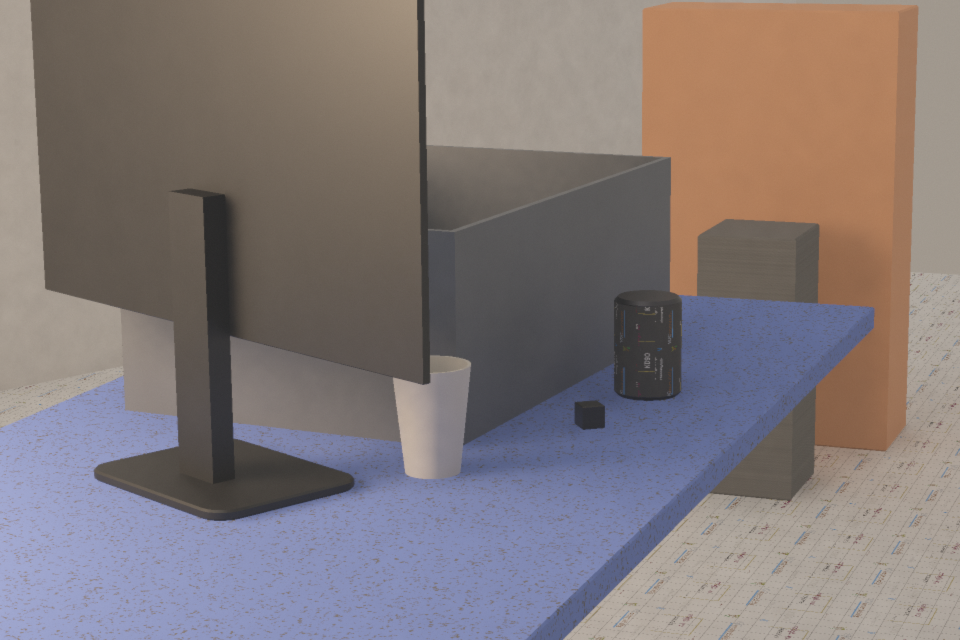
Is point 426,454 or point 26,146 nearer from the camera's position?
point 426,454

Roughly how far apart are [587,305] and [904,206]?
2.40 metres

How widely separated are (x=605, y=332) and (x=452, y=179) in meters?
0.38

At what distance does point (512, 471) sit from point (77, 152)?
1.769 ft

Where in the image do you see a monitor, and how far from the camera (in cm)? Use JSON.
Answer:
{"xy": [238, 205], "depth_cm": 198.0}

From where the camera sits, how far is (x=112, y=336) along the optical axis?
555.8cm

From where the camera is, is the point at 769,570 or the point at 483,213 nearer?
the point at 483,213

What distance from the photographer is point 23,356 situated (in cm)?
537.3

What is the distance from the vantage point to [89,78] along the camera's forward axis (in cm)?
213.5

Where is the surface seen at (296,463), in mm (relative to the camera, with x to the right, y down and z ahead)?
(-177, 138, 2096)

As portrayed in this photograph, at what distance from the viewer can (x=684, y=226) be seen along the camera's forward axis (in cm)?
476.7

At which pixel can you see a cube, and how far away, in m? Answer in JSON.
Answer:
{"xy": [589, 415], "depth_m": 2.247}

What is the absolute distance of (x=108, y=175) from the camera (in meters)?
2.13

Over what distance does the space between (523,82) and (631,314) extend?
4218 millimetres

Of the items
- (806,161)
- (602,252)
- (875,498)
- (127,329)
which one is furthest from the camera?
(806,161)

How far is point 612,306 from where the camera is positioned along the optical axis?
253.0 cm

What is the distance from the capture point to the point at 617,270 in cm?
253.5

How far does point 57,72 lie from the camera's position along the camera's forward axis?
7.142ft

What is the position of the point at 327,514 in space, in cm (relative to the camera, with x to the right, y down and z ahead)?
(-13.8, 17.6, 196.4)
